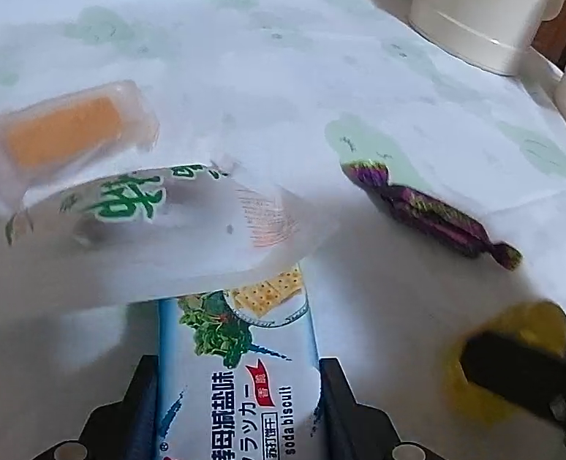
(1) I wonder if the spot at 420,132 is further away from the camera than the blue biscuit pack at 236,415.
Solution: Yes.
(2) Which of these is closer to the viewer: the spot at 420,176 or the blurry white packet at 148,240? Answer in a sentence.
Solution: That's the blurry white packet at 148,240.
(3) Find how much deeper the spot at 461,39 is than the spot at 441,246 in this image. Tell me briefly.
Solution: 16.1 cm behind.
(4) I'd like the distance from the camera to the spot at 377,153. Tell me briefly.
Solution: Depth: 22.7 cm.
